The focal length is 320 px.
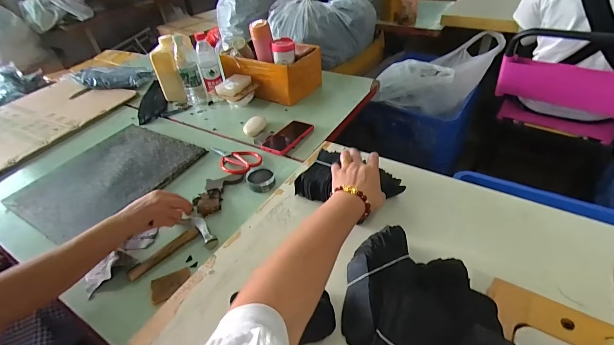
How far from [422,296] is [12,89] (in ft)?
5.984

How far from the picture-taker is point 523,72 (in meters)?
1.130

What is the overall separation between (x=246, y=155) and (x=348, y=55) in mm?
818

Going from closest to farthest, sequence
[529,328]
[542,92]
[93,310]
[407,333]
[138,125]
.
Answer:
[407,333] < [529,328] < [93,310] < [138,125] < [542,92]

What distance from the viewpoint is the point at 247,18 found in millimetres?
1515

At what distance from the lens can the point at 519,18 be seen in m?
1.201

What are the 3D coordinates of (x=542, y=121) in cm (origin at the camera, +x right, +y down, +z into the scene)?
(93.6, -20.3, 125.5)

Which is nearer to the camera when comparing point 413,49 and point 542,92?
point 542,92

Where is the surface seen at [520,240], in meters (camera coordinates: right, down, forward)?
(0.367, 0.117, 0.544)

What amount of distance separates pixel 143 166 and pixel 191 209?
0.782 feet

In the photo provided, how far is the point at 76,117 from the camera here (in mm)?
1082

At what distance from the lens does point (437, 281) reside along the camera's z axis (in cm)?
39.1

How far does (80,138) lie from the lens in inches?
40.28

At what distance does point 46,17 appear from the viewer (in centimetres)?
213.1

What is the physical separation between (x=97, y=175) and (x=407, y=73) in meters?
1.052

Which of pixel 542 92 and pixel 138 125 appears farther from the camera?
pixel 542 92

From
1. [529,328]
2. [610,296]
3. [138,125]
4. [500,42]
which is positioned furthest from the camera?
[500,42]

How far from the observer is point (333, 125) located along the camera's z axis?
952 millimetres

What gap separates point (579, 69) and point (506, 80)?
0.681ft

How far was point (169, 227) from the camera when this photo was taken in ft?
2.187

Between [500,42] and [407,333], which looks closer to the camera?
[407,333]

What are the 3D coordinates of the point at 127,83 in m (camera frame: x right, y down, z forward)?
(-0.701, -0.346, 1.232)

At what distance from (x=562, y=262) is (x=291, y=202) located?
0.460 m
